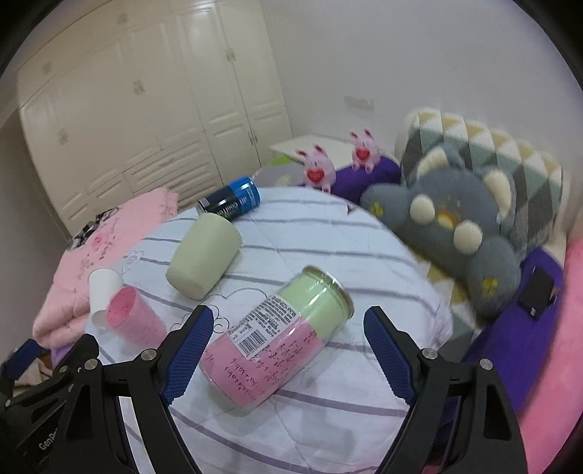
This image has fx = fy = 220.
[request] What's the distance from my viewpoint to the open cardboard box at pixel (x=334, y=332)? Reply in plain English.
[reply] I can't answer that: there isn't an open cardboard box in the photo.
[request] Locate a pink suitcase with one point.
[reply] I don't see the pink suitcase anywhere in the frame.
[request] Find the blue can. Give the pixel, then the depth in m.
[reply] (x=232, y=198), 0.377 m
[request] Point to a pale green cup, then give the depth in m.
[reply] (x=204, y=255), 0.266 m
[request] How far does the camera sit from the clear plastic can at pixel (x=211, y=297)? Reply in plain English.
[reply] No clear plastic can in view, so I can't say.
[request] Give a pixel on a pink cup, and its distance along the optical axis in m.
[reply] (x=133, y=325), 0.194 m
